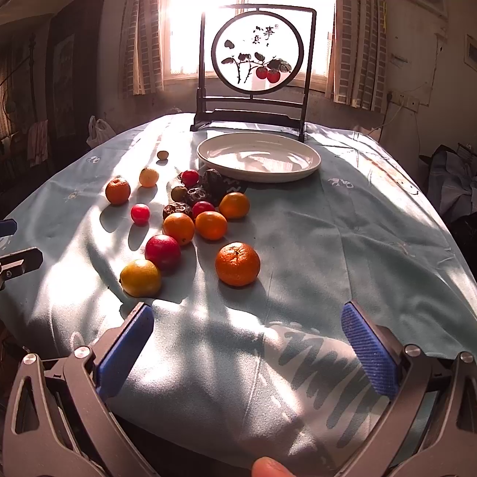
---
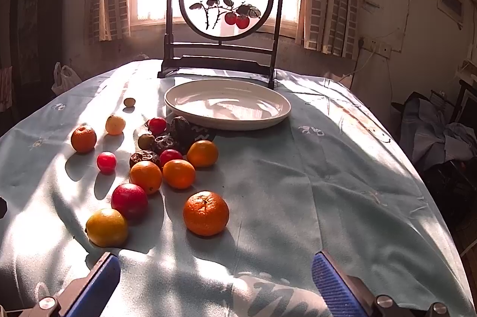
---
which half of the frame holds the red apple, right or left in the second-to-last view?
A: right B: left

B

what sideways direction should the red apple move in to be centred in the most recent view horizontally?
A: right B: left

A

